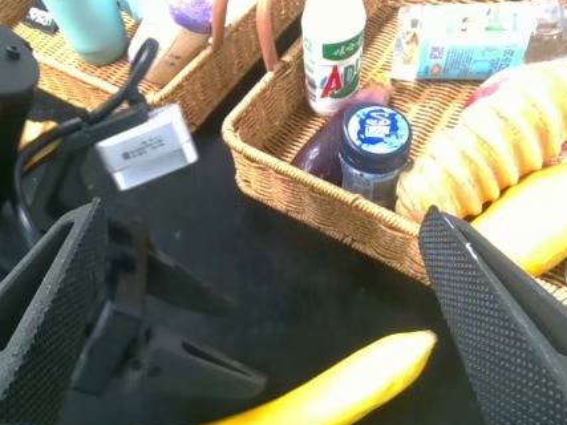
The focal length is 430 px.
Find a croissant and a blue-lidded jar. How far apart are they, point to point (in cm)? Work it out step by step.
Croissant: pixel (509, 134), depth ~ 28.4 cm
Blue-lidded jar: pixel (376, 128), depth ~ 30.1 cm
Gap across the image ~ 8.4 cm
Depth gap = 30.1 - 28.4 = 1.7 cm
Distance = sqrt(gap across the image**2 + depth gap**2) = sqrt(8.4**2 + 1.7**2) = 8.6 cm
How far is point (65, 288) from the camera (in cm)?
9.9
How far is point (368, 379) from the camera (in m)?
0.281
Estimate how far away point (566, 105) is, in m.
0.280
